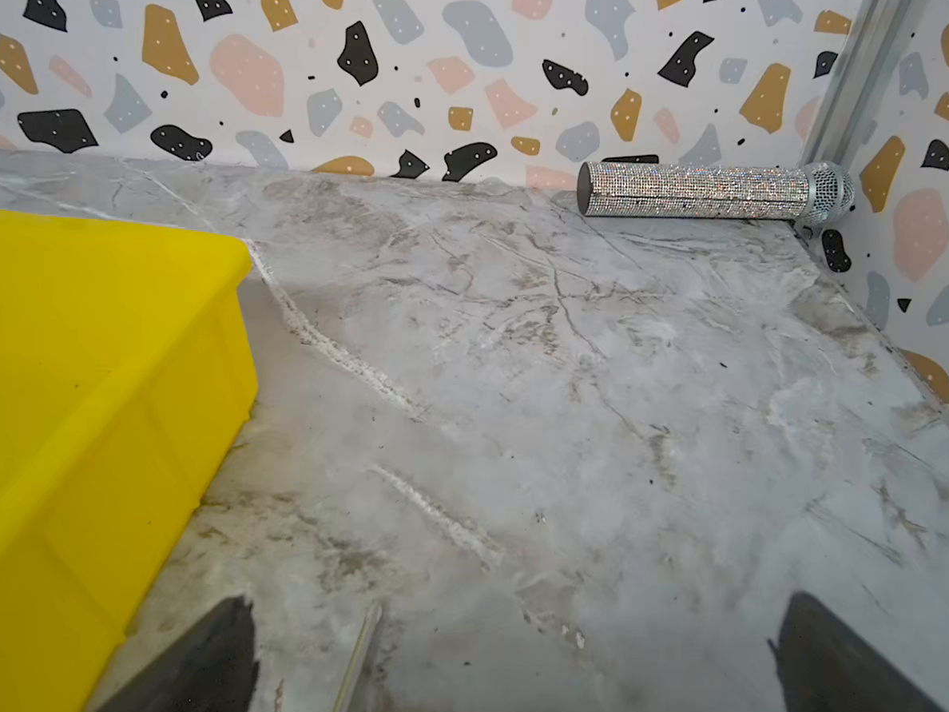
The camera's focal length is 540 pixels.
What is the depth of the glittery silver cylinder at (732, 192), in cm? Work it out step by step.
True span ≈ 22.9 cm
Opposite edges: (577, 191), (852, 193)
Span in the image = √((852 - 577)² + (193 - 191)²) = 275 px
Distance from the camera = focal length · true span / span in the image = 540 · 22.9 / 275 = 45.0 cm
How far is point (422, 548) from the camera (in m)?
0.208
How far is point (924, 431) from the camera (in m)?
0.282
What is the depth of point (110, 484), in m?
0.157
